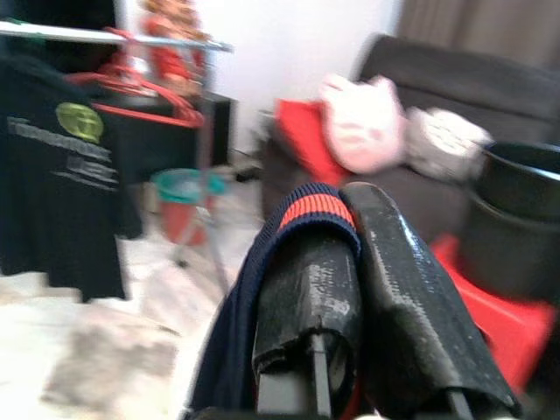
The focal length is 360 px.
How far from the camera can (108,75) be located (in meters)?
0.885

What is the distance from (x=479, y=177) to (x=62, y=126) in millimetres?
956

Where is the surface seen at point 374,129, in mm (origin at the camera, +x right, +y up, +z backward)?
(331, 270, -1248)

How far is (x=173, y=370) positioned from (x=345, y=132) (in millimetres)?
908

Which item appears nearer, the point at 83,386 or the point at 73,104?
the point at 73,104

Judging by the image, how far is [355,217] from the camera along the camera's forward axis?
71 millimetres

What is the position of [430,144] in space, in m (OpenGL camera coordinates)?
(0.555, 0.227, -1.300)

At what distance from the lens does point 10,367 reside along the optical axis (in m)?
0.929

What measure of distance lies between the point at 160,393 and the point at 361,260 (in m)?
1.026

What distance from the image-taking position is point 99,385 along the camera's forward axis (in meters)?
0.911

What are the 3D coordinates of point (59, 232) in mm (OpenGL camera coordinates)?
(-547, -64, -869)

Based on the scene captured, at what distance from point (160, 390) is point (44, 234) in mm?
499

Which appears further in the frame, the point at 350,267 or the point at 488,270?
the point at 488,270

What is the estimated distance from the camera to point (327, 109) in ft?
4.042

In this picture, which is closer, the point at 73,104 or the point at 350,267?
the point at 350,267

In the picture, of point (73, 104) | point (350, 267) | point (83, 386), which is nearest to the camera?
point (350, 267)

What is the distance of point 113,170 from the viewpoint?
79.2 cm

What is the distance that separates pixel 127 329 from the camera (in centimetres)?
107.7

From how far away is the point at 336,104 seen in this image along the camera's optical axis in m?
1.223

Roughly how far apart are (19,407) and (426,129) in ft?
4.860

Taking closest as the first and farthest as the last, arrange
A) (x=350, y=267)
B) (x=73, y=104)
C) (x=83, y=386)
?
(x=350, y=267) → (x=73, y=104) → (x=83, y=386)

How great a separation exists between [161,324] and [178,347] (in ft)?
0.367

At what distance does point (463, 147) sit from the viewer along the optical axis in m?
1.266
